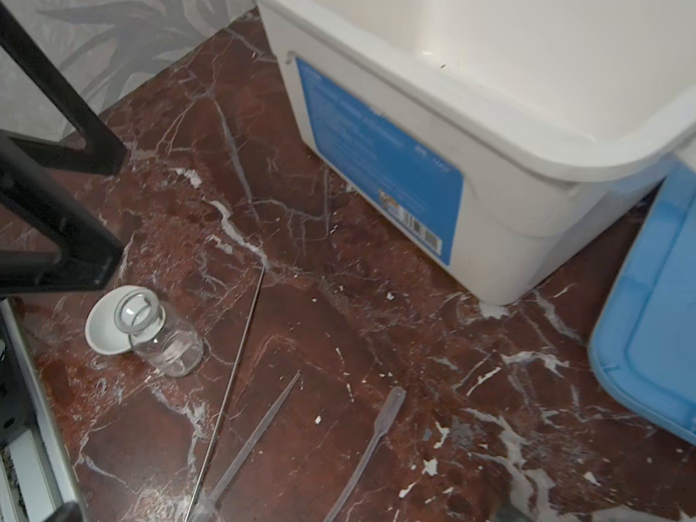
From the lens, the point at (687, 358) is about 30.5 cm away.
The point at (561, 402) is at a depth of 30.0 cm.
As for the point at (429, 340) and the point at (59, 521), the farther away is the point at (429, 340).
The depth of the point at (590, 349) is 30.8 cm.
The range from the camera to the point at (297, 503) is 27.1 cm.
